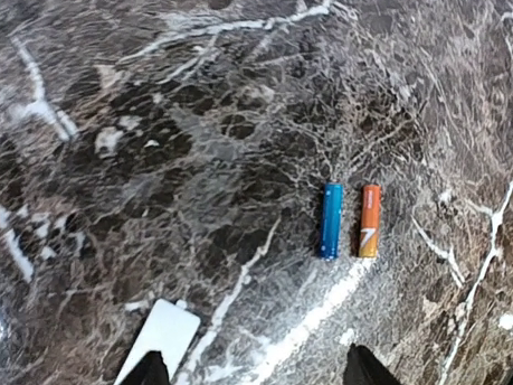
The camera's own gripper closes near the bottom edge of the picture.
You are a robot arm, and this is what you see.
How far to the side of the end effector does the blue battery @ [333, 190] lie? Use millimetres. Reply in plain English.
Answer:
The horizontal offset in the image from the tool tip to the blue battery @ [333, 190] is 44 millimetres right.
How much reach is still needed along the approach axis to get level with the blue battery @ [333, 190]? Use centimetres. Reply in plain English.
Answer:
Measured along the approach axis, the fingertips are short of the blue battery @ [333, 190] by 12 centimetres.
